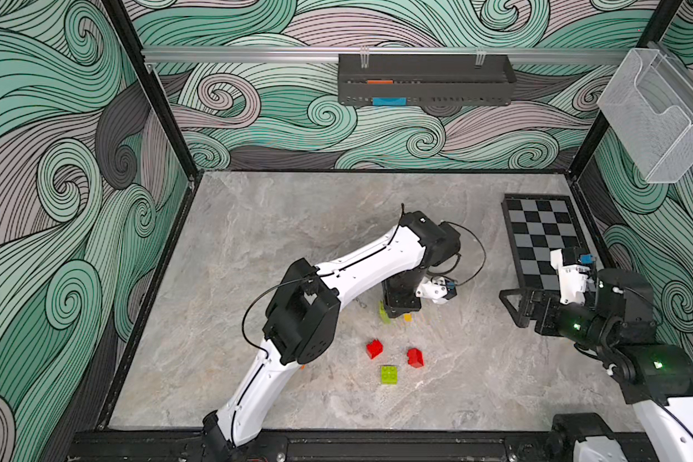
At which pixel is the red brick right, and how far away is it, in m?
(415, 358), 0.842 m
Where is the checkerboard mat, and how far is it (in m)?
(538, 225), 1.060 m
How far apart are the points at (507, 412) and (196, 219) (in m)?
0.903
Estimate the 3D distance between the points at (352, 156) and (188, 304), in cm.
60.7
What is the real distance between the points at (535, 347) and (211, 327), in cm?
72.5
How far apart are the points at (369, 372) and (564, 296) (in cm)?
43.1
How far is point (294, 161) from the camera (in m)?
1.242
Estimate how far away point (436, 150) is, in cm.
123.0
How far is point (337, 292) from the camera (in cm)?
54.3
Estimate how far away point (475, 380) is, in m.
0.846
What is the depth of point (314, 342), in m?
0.543
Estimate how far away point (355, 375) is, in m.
0.851
